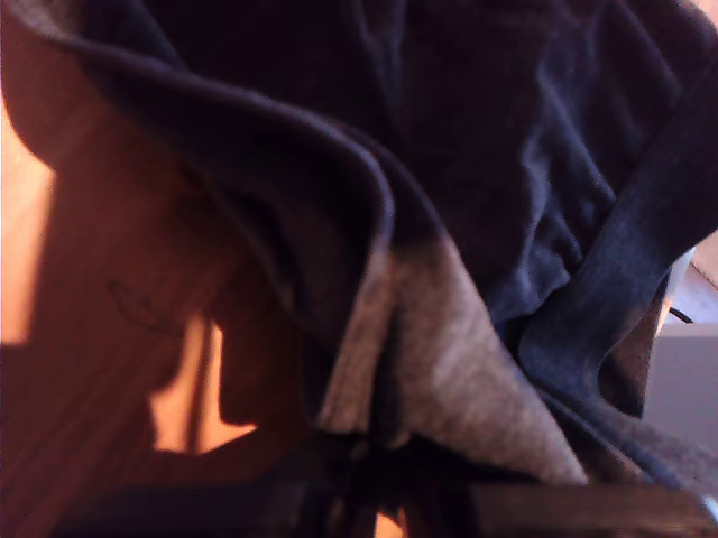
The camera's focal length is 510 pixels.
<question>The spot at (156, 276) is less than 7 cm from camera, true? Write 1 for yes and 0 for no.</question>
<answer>0</answer>
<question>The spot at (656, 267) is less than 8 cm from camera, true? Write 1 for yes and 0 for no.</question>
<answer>0</answer>
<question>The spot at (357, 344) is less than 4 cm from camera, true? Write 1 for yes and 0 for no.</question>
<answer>0</answer>
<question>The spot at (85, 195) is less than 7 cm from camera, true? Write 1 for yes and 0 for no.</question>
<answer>0</answer>
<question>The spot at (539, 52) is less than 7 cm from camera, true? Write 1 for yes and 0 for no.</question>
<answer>0</answer>
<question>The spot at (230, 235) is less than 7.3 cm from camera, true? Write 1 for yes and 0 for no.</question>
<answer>0</answer>
